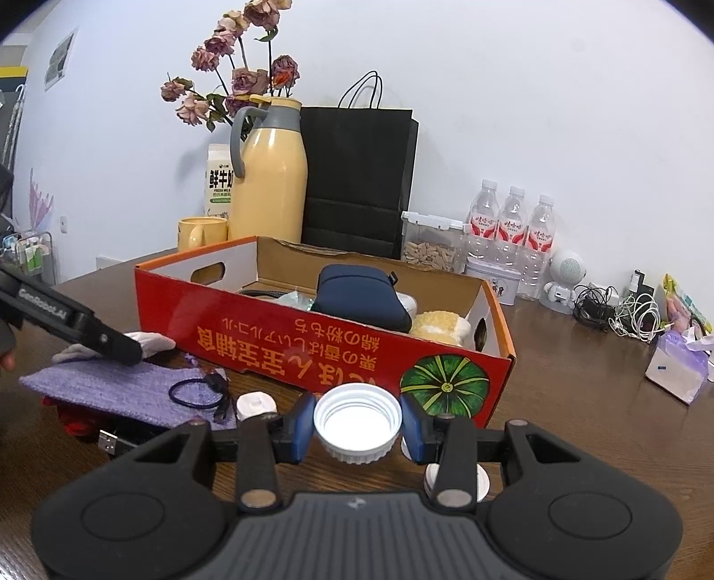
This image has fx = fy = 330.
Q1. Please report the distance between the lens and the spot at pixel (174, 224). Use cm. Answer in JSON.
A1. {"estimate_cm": 92.0}

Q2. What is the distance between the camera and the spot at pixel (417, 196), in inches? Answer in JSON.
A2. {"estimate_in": 27.8}

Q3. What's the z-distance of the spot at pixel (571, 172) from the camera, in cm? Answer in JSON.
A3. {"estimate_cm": 58.3}

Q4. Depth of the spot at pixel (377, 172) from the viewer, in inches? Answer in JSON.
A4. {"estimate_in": 23.9}

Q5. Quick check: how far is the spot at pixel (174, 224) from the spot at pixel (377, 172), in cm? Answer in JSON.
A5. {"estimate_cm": 68.2}

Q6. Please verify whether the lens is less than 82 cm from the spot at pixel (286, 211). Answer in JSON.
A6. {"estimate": true}

